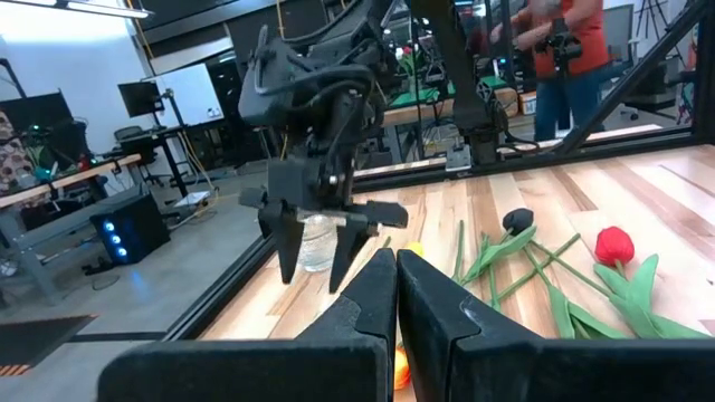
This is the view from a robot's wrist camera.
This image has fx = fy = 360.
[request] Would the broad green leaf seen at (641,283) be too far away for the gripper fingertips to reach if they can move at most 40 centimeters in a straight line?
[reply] no
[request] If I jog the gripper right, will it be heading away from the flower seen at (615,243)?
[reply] no
